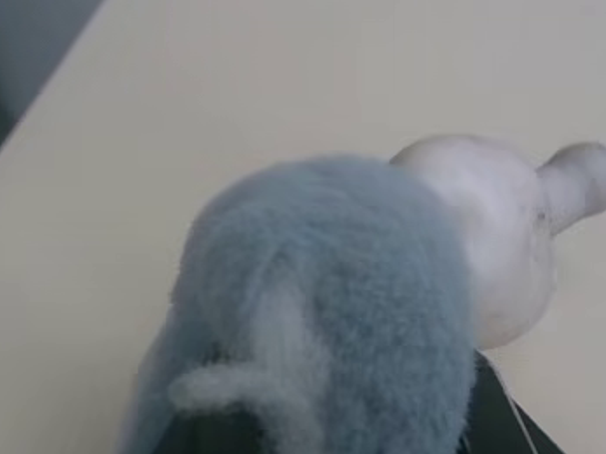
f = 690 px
[request] how far away is the spot at [523, 278] from the camera in this shot
Options: 4.5 in | 9.0 in | 2.3 in
[reply] 4.5 in
[request] Estimate the camera's range to the spot at [303, 292].
Options: 0.4 in | 0.7 in | 1.4 in | 2.8 in
[reply] 2.8 in
[request] Checking: how far is the spot at [344, 383] from my camera right now?
Options: 1.4 in | 2.6 in
[reply] 2.6 in
[request] Depth-wise, which is further back, the spot at [465, 444] or the spot at [502, 233]?
Options: the spot at [502, 233] | the spot at [465, 444]
[reply] the spot at [502, 233]
[request] What is the Euclidean distance between the spot at [303, 292] and the spot at [523, 278]?
Options: 2.2 in | 1.1 in
[reply] 2.2 in
[request] What's the camera depth reading for the spot at [439, 353]?
Options: 2.7 in | 1.3 in | 1.9 in | 3.8 in
[reply] 2.7 in
[request] Tell me how far into the scene the spot at [392, 241] sits, measured from the camera.
Options: 4.6 in | 3.0 in | 1.9 in
[reply] 3.0 in
